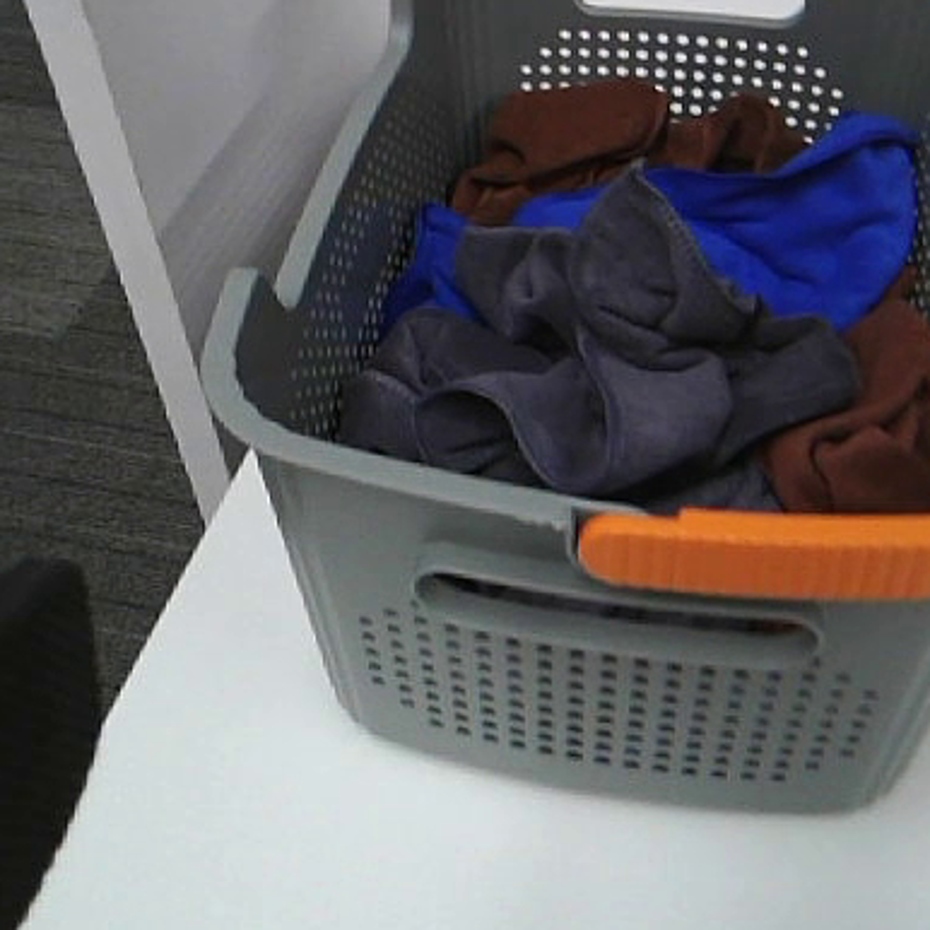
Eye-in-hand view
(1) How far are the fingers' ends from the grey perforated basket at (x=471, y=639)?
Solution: 0.272m.
